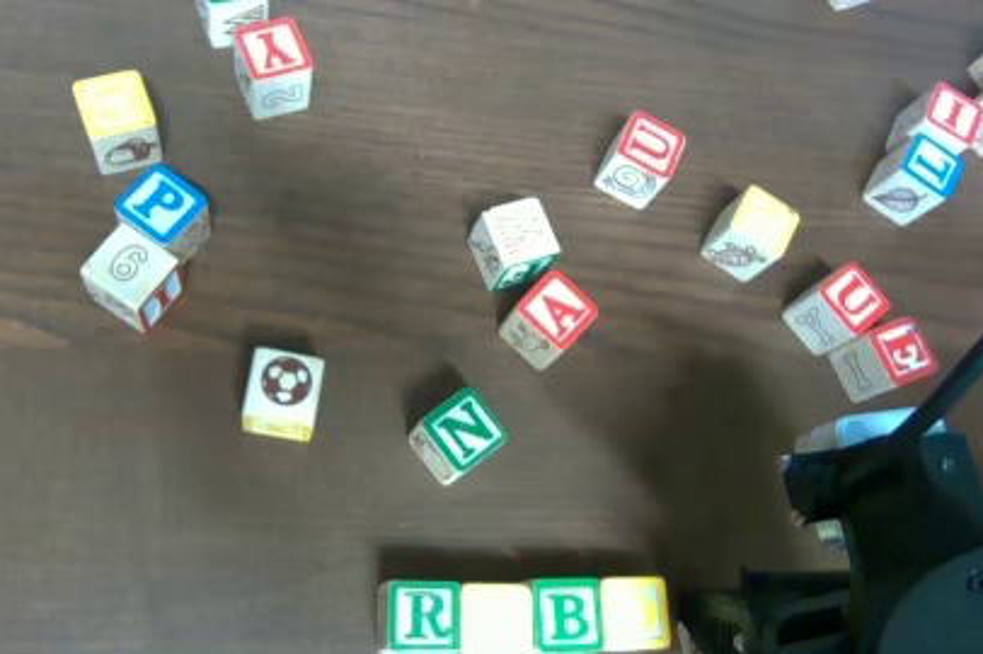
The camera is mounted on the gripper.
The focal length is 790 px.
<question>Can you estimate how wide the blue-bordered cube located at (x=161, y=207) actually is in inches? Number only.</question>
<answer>1.5</answer>
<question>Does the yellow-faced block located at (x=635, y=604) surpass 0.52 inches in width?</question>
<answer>Yes</answer>
